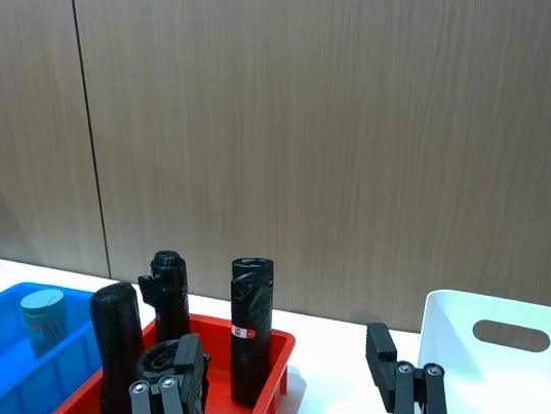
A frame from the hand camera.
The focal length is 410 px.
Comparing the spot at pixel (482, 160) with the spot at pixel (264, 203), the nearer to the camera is the spot at pixel (482, 160).
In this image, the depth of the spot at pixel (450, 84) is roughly 484 millimeters.
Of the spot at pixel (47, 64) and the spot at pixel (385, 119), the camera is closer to the spot at pixel (385, 119).
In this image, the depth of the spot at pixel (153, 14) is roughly 579 millimeters.
